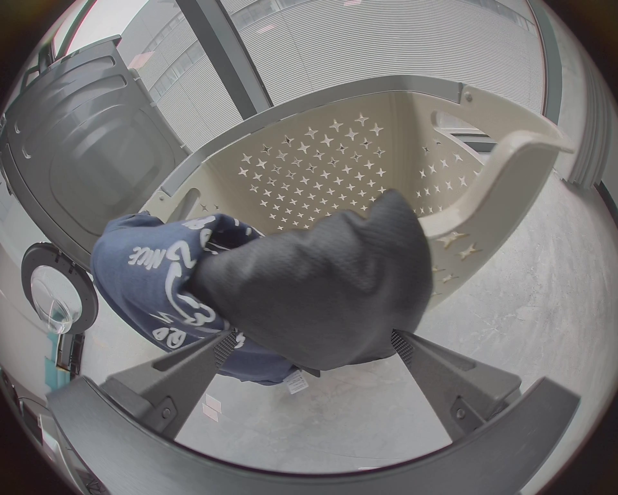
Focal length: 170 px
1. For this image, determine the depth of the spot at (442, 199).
178 mm.
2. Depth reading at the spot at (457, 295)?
276 mm.
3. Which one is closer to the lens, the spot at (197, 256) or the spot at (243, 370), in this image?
The spot at (197, 256).
